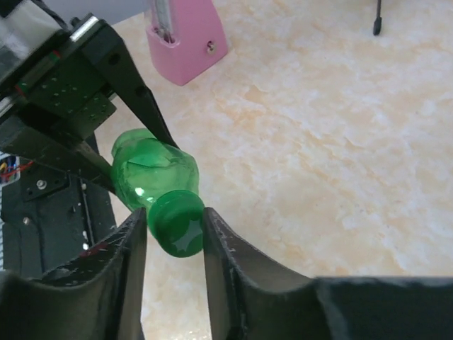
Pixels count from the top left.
The green bottle — depth? Reply in plain English. Answer: The green bottle sits about 0.183 m away.
How far do I shift left or right to line up with the green bottle? Reply in plain English. Answer: 0.013 m to the left, approximately.
